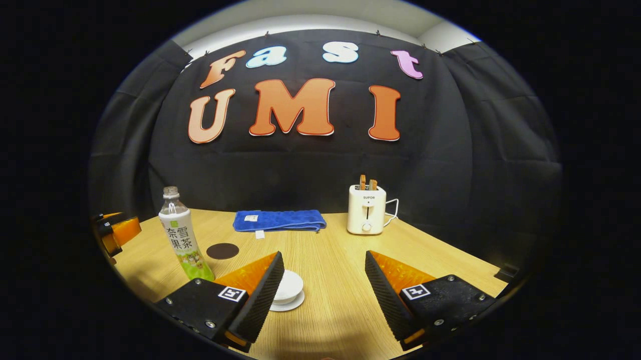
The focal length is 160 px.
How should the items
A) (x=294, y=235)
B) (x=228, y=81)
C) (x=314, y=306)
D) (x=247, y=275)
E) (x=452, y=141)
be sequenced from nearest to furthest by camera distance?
(x=247, y=275)
(x=314, y=306)
(x=294, y=235)
(x=228, y=81)
(x=452, y=141)

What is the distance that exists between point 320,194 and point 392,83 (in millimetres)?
818

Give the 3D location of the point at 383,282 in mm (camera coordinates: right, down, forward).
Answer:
(41, 73, 82)

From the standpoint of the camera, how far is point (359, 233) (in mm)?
527

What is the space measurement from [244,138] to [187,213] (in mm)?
575

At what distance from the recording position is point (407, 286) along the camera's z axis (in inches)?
2.72

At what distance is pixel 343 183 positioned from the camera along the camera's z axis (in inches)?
29.89

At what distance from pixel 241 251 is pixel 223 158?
511 mm

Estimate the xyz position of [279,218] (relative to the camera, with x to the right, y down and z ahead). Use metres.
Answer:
(-0.166, 0.151, 0.608)

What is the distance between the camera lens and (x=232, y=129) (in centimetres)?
63.1

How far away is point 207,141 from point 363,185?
758 millimetres

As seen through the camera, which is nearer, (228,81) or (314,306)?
(314,306)

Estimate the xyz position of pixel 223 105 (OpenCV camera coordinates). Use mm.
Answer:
(-484, -444, 597)

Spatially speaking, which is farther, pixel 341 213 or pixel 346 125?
pixel 341 213

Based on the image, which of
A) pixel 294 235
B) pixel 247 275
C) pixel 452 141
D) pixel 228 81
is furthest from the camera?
pixel 452 141

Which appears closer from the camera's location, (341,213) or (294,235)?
(294,235)

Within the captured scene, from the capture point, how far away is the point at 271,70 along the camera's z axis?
1.984 ft

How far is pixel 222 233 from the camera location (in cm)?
45.6

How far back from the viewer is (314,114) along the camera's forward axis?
2.227 feet

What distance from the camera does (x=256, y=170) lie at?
690mm

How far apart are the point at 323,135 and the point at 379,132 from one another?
27.9 centimetres

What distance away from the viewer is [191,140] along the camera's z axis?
596 mm

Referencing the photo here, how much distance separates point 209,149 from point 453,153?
1262mm
